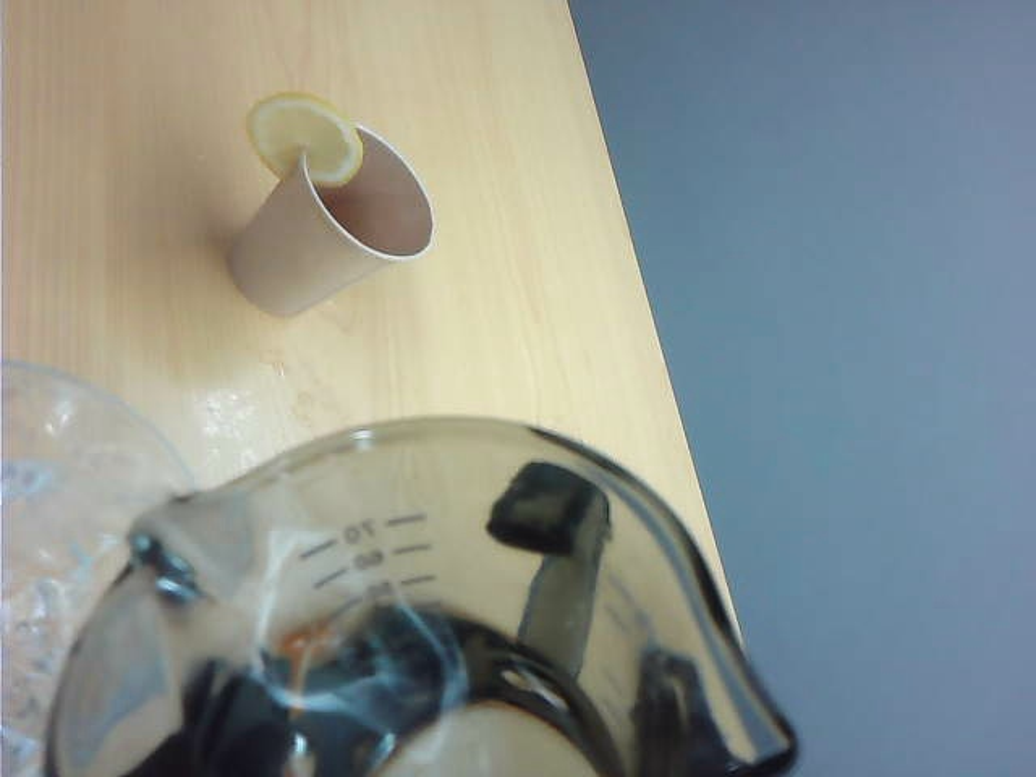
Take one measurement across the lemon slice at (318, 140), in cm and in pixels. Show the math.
Real size ≈ 4.9 cm
Edge pixels: (248, 127), (361, 148)
Size in pixels = √((361 - 248)² + (148 - 127)²) = 115 px
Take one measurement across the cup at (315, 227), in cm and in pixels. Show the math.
Real size ≈ 11.0 cm
Edge pixels: (229, 271), (416, 177)
Size in pixels = √((416 - 229)² + (271 - 177)²) = 209 px
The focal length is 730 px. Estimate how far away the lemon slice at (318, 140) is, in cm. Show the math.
Distance = focal length × real size / size in pixels = 730 × 4.9 / 115 = 31.1 cm
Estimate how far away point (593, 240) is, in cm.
70.5
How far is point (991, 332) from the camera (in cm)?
55.0
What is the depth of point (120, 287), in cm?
34.5
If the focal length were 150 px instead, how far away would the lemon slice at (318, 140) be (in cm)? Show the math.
Distance = focal length × real size / size in pixels = 150 × 4.9 / 115 = 6.4 cm
